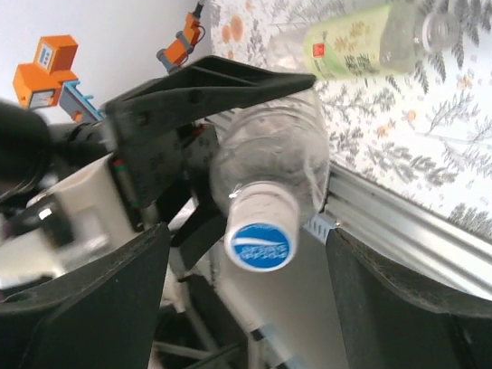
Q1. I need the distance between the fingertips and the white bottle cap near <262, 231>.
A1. about 1.1 centimeters

